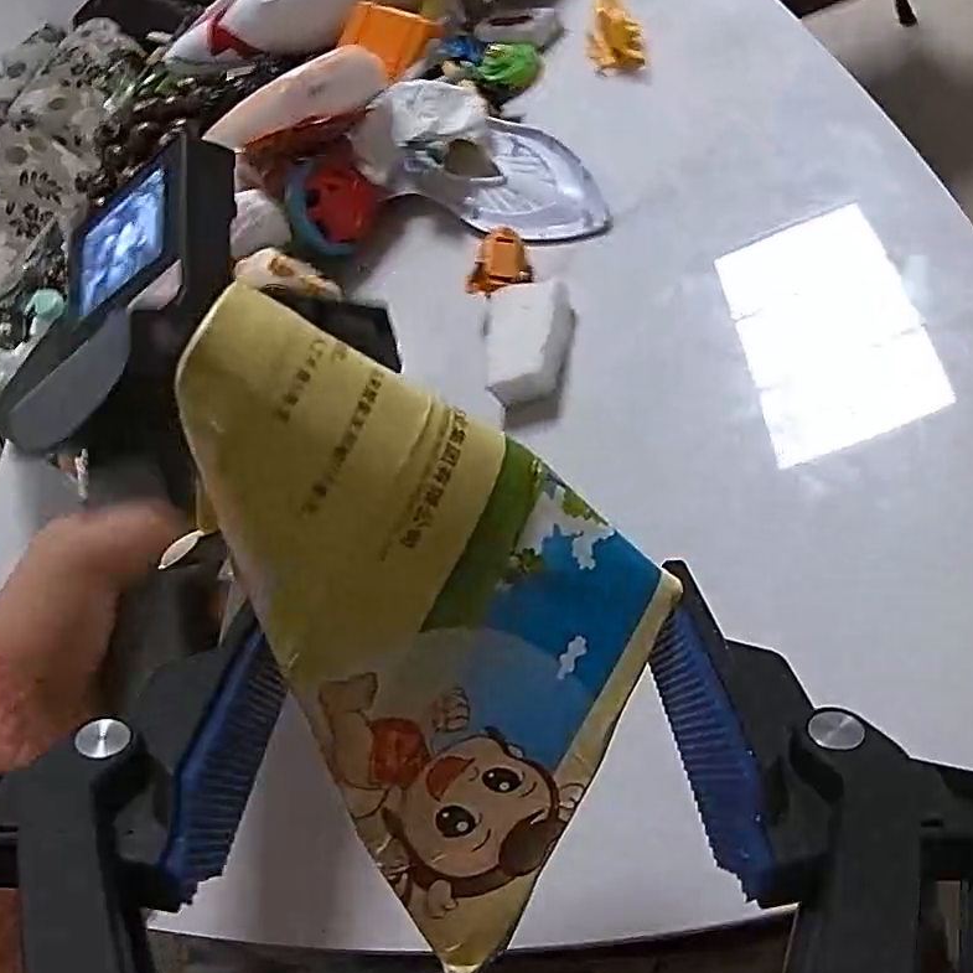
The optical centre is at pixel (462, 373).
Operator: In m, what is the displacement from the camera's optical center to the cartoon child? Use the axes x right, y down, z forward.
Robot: [-0.001, 0.057, 0.093]
